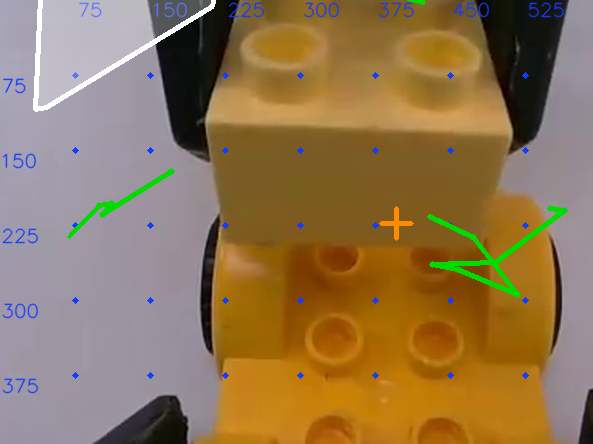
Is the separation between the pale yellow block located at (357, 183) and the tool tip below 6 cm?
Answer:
yes
